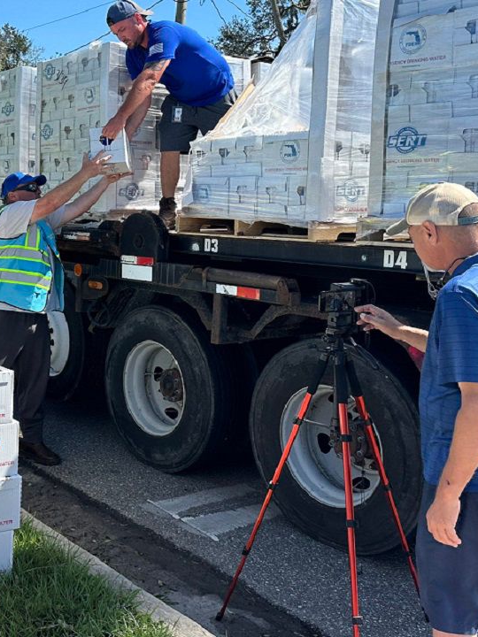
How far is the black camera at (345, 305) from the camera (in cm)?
348.6
